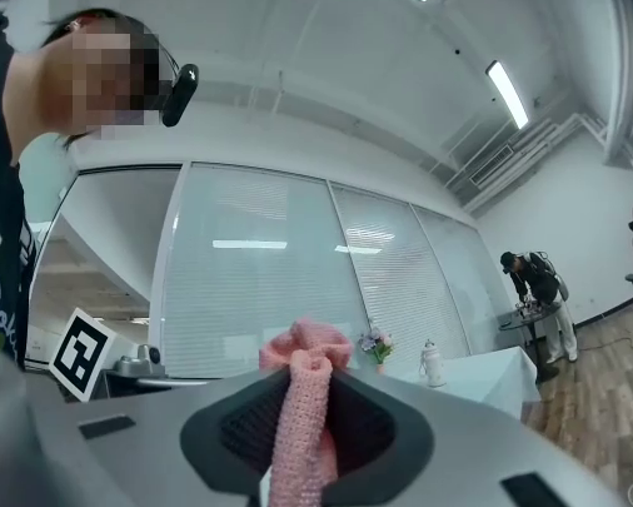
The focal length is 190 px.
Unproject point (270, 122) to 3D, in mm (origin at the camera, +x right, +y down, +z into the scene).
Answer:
(-478, -1433, 1817)

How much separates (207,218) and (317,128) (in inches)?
73.19

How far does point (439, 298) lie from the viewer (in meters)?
1.478

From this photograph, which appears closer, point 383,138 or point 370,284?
point 370,284

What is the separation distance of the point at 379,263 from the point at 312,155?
1190 millimetres

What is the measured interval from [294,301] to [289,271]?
17.5 cm

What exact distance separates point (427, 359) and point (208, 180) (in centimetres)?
158.9

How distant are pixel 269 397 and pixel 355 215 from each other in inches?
61.20

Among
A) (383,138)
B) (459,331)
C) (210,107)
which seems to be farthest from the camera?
(383,138)

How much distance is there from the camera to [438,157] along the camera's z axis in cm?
270.8

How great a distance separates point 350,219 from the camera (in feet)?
4.880

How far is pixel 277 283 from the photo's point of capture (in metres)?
0.971

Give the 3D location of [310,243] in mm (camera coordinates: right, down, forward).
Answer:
(-35, -64, 1201)

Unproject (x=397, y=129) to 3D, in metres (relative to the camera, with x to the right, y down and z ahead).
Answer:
(1.109, -1.720, 2.286)

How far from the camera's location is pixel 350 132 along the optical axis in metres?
2.352

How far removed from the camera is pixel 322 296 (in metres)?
1.045

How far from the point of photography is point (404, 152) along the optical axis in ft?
8.867

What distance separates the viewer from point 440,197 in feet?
8.853

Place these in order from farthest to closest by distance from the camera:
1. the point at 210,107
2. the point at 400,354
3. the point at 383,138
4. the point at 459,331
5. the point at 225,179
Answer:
the point at 383,138 > the point at 210,107 > the point at 459,331 > the point at 225,179 > the point at 400,354

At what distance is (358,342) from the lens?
92.1 cm

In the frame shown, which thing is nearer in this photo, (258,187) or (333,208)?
(258,187)

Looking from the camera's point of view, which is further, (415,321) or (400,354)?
(415,321)

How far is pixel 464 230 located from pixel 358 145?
208.6 centimetres
